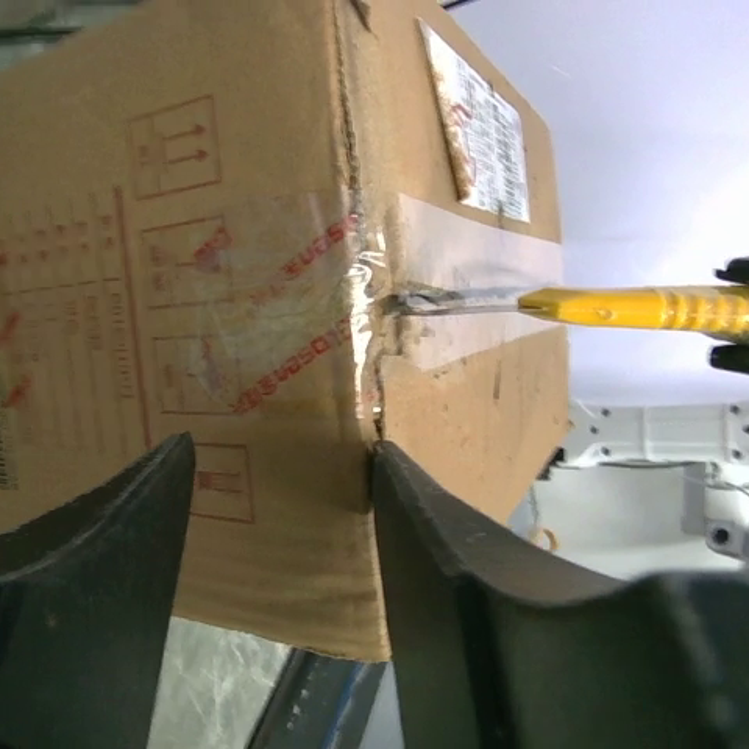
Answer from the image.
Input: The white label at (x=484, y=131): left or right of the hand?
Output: right
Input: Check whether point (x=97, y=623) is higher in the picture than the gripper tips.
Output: no
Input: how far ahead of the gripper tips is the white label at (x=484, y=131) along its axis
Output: about 0.138 meters
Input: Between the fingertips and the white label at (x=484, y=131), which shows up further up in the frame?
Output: the white label at (x=484, y=131)
